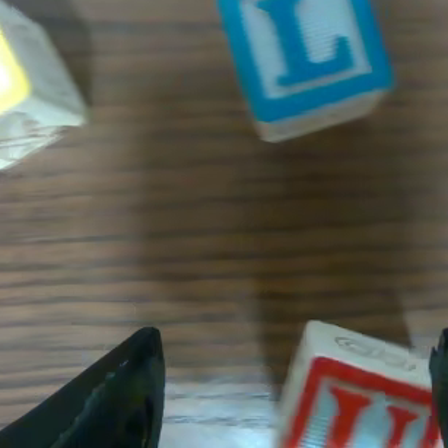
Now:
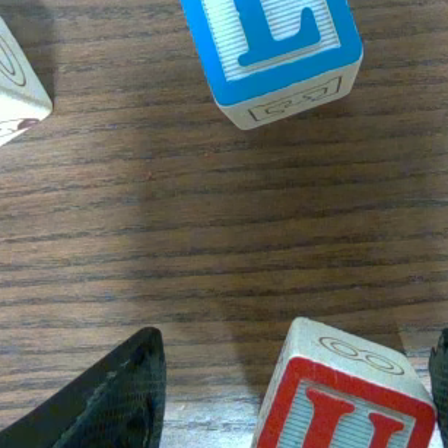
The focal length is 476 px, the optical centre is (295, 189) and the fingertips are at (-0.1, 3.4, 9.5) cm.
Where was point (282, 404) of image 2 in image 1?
[305, 400]
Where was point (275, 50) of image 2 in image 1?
[310, 73]
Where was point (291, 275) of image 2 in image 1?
[309, 280]
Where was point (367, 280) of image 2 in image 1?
[380, 287]
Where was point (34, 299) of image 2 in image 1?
[64, 298]
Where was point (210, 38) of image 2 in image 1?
[248, 58]
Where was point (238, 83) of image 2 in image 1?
[276, 102]
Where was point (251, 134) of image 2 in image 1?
[275, 147]
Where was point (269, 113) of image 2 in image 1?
[296, 128]
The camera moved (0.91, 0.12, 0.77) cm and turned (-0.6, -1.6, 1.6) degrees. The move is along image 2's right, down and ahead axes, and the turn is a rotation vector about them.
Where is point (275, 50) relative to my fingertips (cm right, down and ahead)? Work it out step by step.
Match in image 1: (310, 73)
Lens distortion: small
With the camera's turn undone = (310, 73) rotated by (0.6, 1.6, -1.6) degrees = (320, 67)
Shift in x = 320 − 275 = 45 px
Pixels from centre = 320 − 295 = 25 px
Depth = (focal length × move right − pixels from centre × move ahead) ÷ shift = (476 × 0.91 − 25 × 0.77) ÷ 45 = (433.16 − 19.25) ÷ 45 = 413.91 ÷ 45 = 9.2 cm
Right of the camera = (x − centre x) × depth ÷ focal length = (275 − 295) × 9.2 ÷ 476 = -0.4 cm
Down from the camera = (y − centre y) × depth ÷ focal length = (50 − 189) × 9.2 ÷ 476 = -2.7 cm
From the fingertips = (right, down, depth) − fingertips = (-0.4, -2.7, 9.2) − (-0.1, 3.4, 9.5) = (-0.3, -6.1, -0.3) cm
Between the fingers? no
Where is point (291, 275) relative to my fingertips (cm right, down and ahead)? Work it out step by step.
Match in image 1: (309, 280)
Lens distortion: small
With the camera's turn undone = (309, 280) rotated by (0.6, 1.6, -1.6) degrees = (325, 274)
Shift in x = 325 − 291 = 34 px
Pixels from centre = 325 − 295 = 30 px
Depth = (focal length × move right − pixels from centre × move ahead) ÷ shift = (476 × 0.91 − 30 × 0.77) ÷ 34 = (433.16 − 23.1) ÷ 34 = 410.06 ÷ 34 = 12.1 cm
Right of the camera = (x − centre x) × depth ÷ focal length = (291 − 295) × 12.1 ÷ 476 = -0.1 cm
Down from the camera = (y − centre y) × depth ÷ focal length = (275 − 189) × 12.1 ÷ 476 = 2.2 cm
From the fingertips = (right, down, depth) − fingertips = (-0.1, 2.2, 12.1) − (-0.1, 3.4, 9.5) = (0.0, -1.2, 2.6) cm
Between the fingers? no
